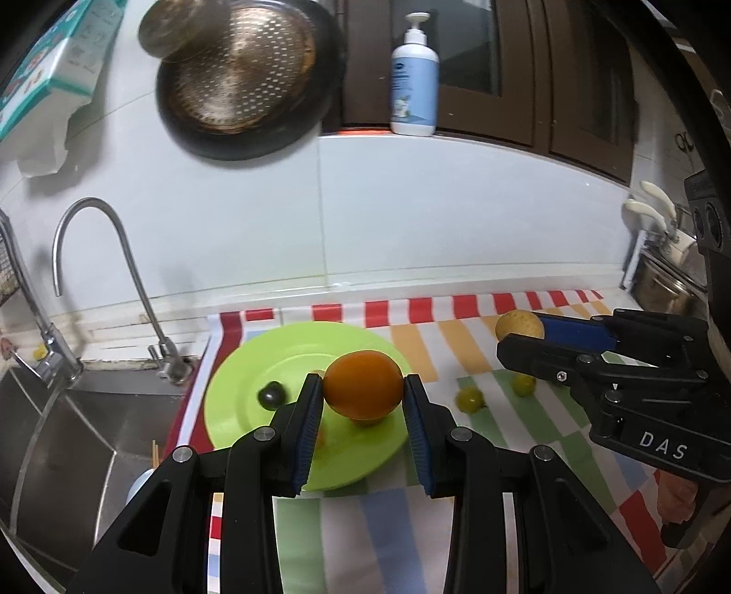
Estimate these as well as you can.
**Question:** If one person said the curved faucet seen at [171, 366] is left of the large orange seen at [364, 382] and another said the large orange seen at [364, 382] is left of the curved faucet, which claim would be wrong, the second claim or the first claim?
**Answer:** the second claim

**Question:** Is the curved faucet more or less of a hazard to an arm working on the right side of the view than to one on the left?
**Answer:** less

